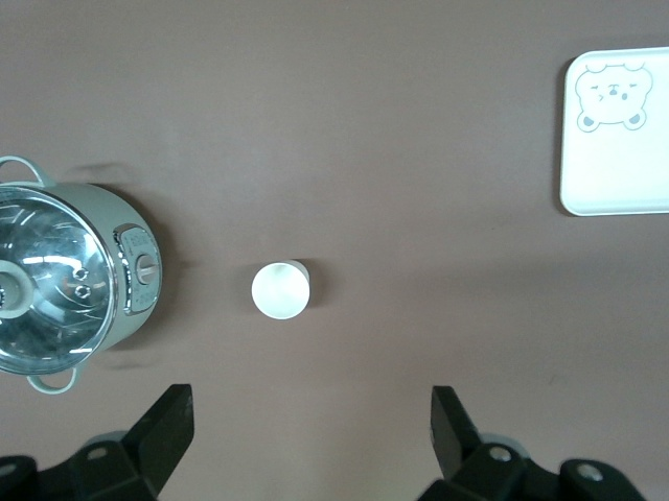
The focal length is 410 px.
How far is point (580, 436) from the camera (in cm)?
63.8
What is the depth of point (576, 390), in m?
0.626
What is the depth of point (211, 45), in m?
0.571
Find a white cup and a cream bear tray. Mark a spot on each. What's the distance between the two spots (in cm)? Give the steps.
White cup: at (279, 289), depth ≈ 53.4 cm
Cream bear tray: at (617, 91), depth ≈ 55.5 cm
Difference in the image plane ≈ 53.7 cm
Depth difference = 55.5 - 53.4 = 2.1 cm
Total distance = sqrt(difference in the image plane^2 + depth difference^2) = sqrt(53.7^2 + 2.1^2) = 53.7 cm
